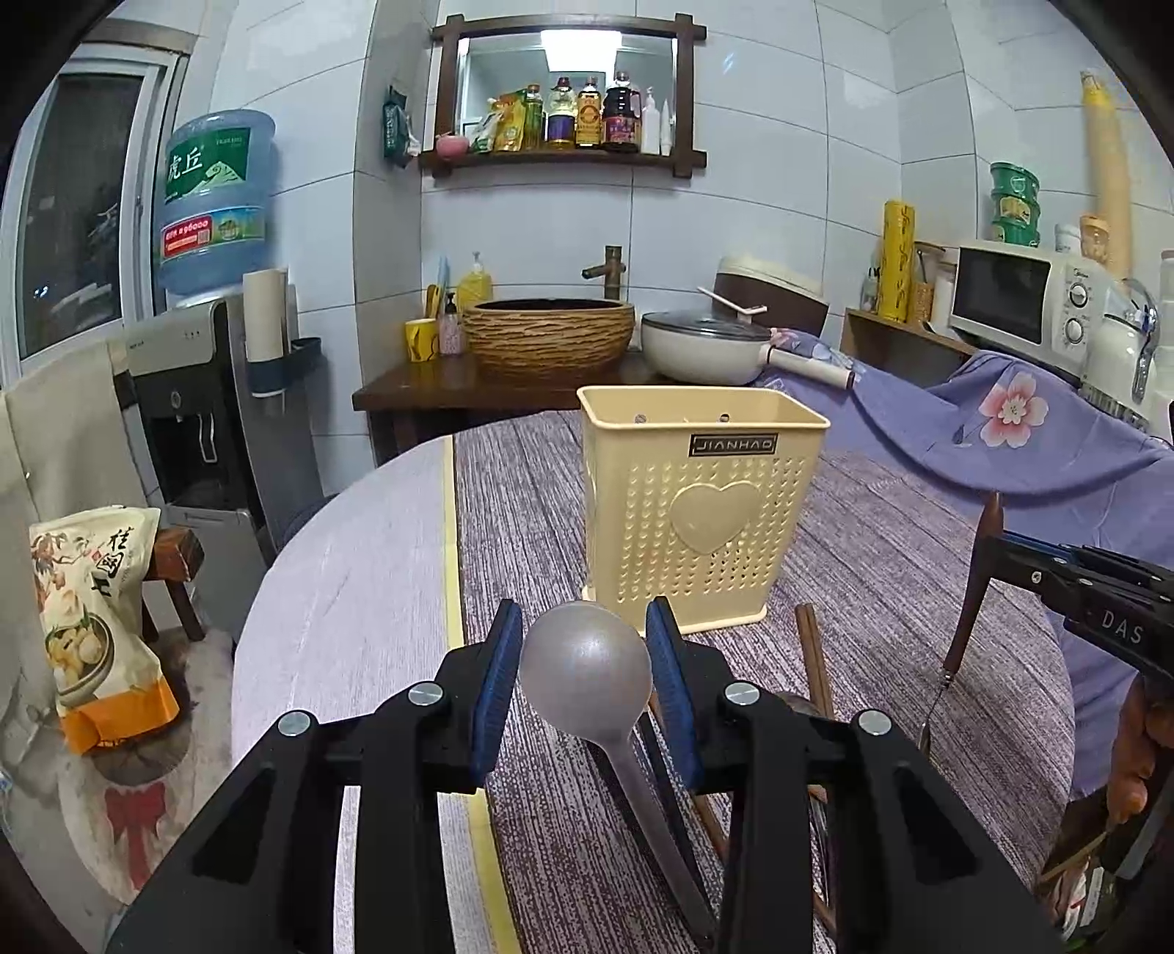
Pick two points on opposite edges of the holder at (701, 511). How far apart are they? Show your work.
Physical size ≈ 16.4 cm
Edges: (704, 387), (704, 629)
Size in pixels = 629 - 387 = 242 px
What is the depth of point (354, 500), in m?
0.436
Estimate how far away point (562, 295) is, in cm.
115.5
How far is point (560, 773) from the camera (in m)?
0.202
